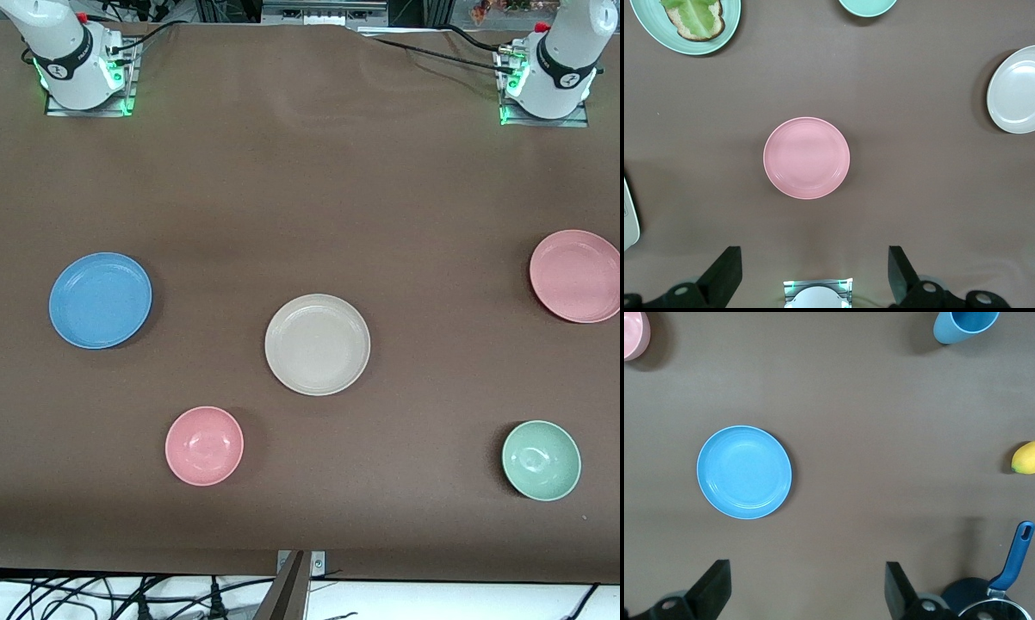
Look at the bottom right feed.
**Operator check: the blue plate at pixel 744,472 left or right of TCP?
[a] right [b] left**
[b] left

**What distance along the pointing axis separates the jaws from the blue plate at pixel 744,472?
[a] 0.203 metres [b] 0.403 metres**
[b] 0.403 metres

